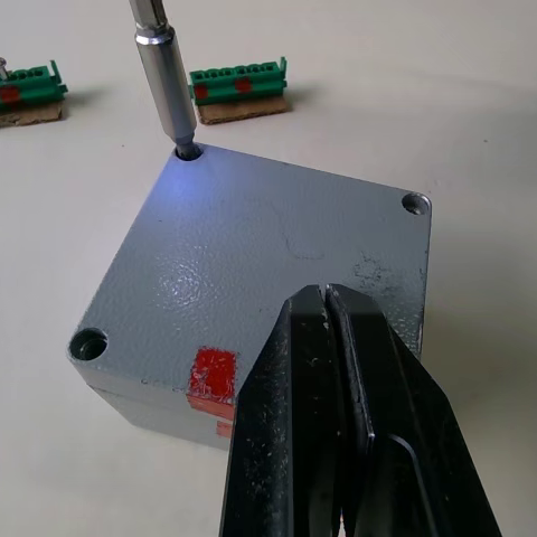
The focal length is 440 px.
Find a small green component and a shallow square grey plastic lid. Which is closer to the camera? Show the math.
Small green component: at (253, 81), depth ≈ 21.5 cm
Shallow square grey plastic lid: at (236, 229), depth ≈ 11.8 cm
Depths: 11.8 < 21.5
Closer: shallow square grey plastic lid
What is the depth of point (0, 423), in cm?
13.9
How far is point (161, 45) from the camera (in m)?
0.104
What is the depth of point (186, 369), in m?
0.097
